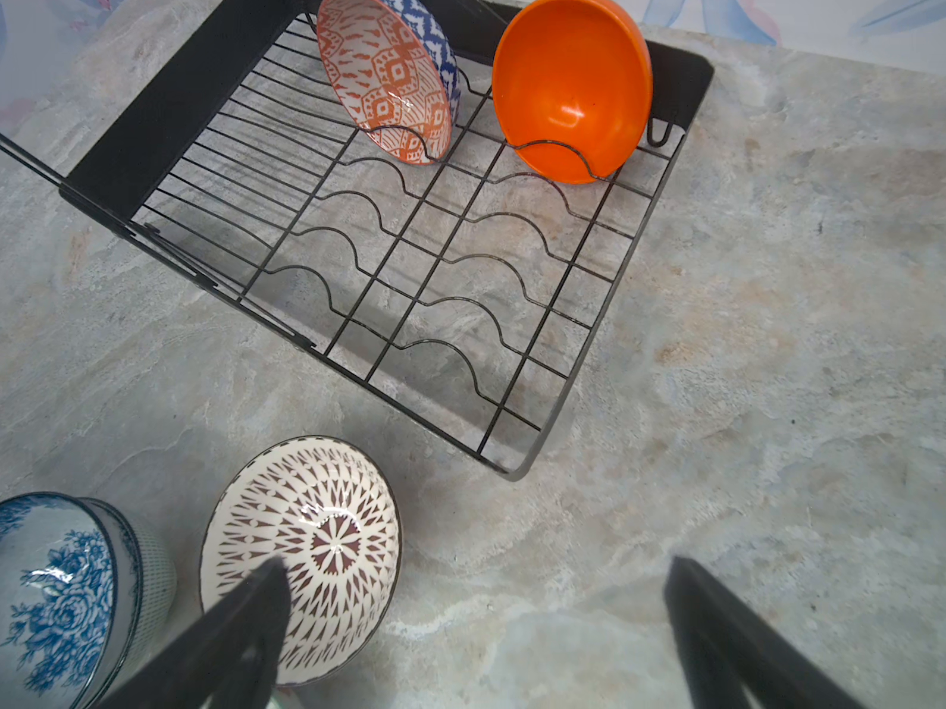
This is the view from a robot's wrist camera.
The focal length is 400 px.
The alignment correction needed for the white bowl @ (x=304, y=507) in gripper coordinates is 11.0 cm to the left and 11.2 cm down.
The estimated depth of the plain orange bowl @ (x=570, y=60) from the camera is 26.9 cm.
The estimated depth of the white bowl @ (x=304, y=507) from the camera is 25.8 cm.
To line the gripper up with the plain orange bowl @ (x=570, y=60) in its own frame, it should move 6.5 cm to the right and 13.1 cm up.
